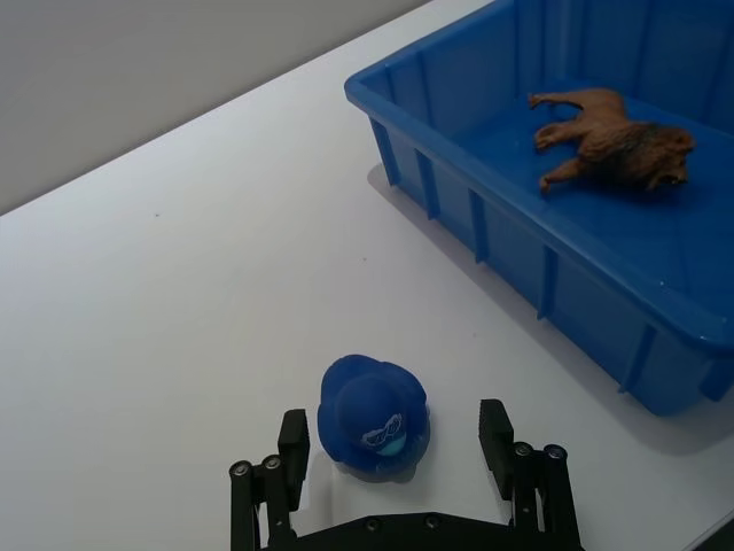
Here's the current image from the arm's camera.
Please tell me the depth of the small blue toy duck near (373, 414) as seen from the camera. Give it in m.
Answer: Approx. 0.153 metres.
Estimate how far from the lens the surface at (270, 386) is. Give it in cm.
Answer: Approx. 21.8 centimetres.
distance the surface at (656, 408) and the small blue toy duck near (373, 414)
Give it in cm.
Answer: Approx. 10.6 centimetres.
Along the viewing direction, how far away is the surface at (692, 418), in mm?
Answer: Approx. 167 millimetres.
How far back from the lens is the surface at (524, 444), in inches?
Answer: Approx. 6.1 inches.
